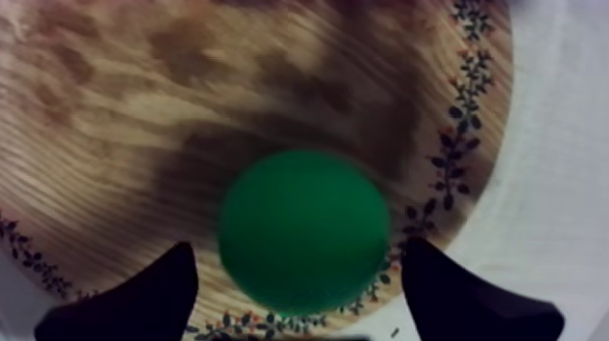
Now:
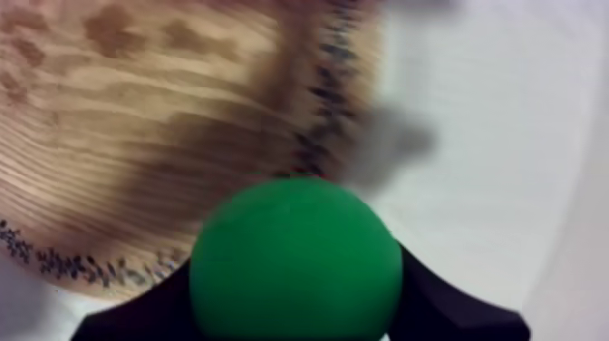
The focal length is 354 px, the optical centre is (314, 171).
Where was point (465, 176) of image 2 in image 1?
[550, 248]
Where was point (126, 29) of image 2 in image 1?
[206, 52]
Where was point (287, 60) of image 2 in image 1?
[409, 120]
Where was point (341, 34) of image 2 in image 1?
[473, 97]
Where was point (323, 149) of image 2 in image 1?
[430, 223]
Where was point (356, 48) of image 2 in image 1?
[486, 116]
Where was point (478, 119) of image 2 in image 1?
[577, 193]
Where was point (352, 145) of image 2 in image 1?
[460, 221]
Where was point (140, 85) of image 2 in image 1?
[221, 127]
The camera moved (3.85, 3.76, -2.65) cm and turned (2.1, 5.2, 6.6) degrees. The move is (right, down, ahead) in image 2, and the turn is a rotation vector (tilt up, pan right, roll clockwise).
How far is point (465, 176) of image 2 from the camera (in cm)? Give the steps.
Same point in image 1: (550, 248)
Lens distortion: too large to triangulate
Estimated depth ≈ 23.0 cm
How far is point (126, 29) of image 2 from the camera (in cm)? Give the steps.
Same point in image 1: (206, 52)
Lens distortion: too large to triangulate
Estimated depth ≈ 15.6 cm
